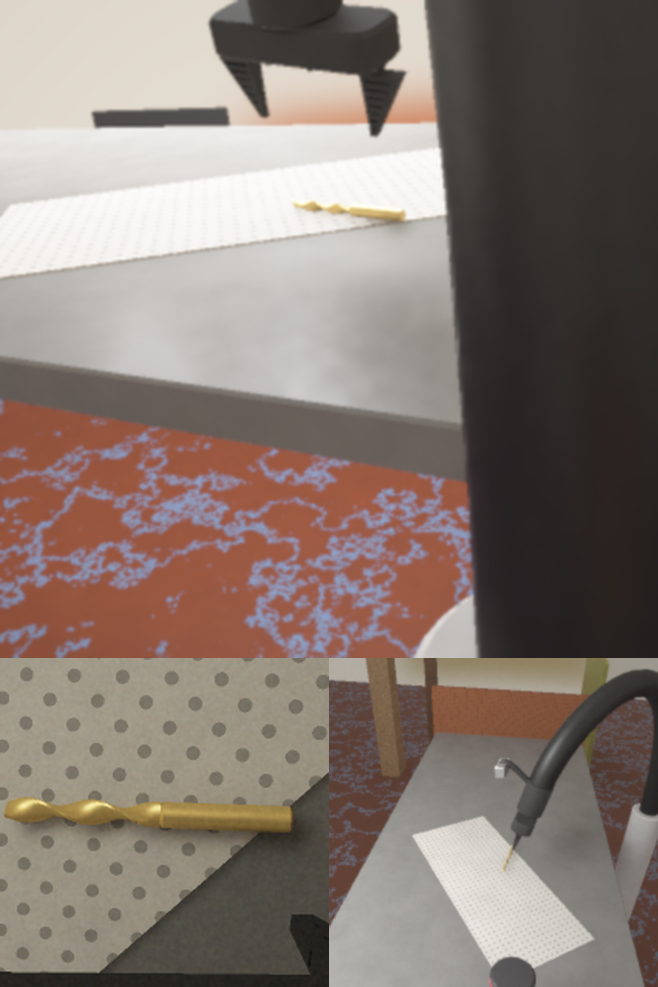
distance from camera to the surface at <326, 718>?
=> 216 millimetres
Please report the distance between the lens and the surface at <50, 794>.
=> 222 millimetres
what depth is the surface at <302, 720> at
=> 216 millimetres
What is the depth value of the surface at <25, 966>?
=> 232 millimetres
What's the distance to the surface at <152, 820> from the camera position?
=> 216 millimetres
What's the depth to the surface at <98, 708>?
=> 218 millimetres
